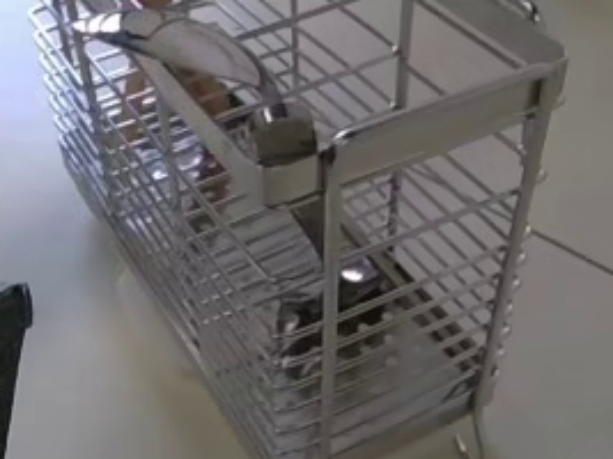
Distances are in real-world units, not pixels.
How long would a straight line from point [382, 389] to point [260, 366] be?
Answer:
Approx. 3.9 centimetres
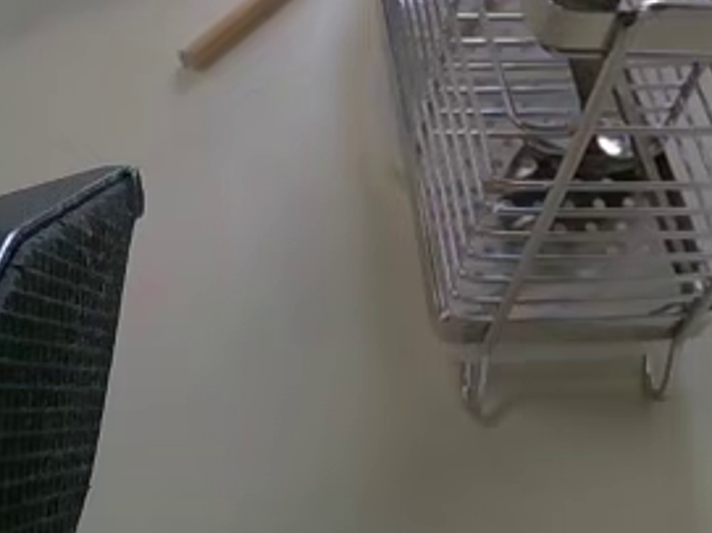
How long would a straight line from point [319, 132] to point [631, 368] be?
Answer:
Approx. 12.6 centimetres
